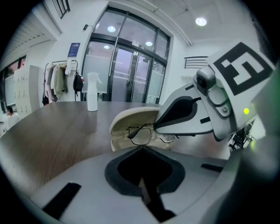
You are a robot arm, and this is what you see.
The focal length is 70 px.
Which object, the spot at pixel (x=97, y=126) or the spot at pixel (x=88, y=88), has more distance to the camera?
The spot at pixel (x=88, y=88)
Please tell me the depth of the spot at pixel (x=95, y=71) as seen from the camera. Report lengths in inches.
68.3 inches
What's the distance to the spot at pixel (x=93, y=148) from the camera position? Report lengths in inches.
4.8 inches
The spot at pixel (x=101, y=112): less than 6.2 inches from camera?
Nope
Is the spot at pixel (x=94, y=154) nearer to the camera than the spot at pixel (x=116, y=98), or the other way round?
The spot at pixel (x=94, y=154)
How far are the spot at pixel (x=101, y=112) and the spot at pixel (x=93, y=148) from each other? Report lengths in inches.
9.3 inches
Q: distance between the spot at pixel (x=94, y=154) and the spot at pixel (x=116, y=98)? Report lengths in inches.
98.8 inches
